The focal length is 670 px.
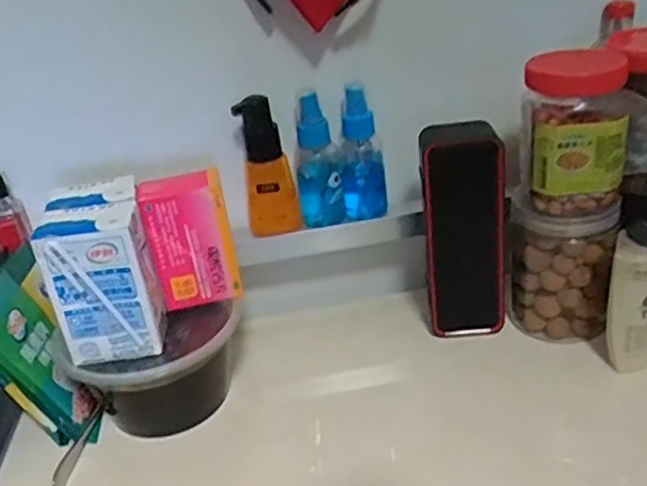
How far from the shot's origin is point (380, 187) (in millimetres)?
590

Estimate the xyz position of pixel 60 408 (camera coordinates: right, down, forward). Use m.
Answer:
(-0.200, 0.126, 0.512)

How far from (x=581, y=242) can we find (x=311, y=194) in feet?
0.733

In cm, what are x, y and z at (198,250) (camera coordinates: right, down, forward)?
(-9.4, 0.6, 50.5)

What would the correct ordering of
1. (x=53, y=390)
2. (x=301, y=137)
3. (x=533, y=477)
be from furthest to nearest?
(x=301, y=137), (x=53, y=390), (x=533, y=477)

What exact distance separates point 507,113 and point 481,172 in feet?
0.391

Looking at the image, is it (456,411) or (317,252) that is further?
(317,252)

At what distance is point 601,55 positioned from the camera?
0.459 m

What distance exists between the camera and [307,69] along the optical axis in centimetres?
55.6

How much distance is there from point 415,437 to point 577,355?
15.9cm

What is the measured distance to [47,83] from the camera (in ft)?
1.814

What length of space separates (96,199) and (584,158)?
0.349m

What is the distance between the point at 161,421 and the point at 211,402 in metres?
0.043

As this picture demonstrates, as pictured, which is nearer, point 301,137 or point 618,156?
point 618,156

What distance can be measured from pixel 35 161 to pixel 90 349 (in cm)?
19.6

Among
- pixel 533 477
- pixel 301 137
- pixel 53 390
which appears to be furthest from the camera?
pixel 301 137

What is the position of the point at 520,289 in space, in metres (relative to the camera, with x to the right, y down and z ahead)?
(0.164, 0.039, 0.563)

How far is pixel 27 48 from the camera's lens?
1.771 feet

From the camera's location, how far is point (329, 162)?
22.85 inches

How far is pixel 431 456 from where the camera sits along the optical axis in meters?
0.474

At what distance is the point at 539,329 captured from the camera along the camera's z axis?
56.5 cm

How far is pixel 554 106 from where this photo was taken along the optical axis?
48.3cm

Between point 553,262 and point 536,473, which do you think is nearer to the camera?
point 536,473
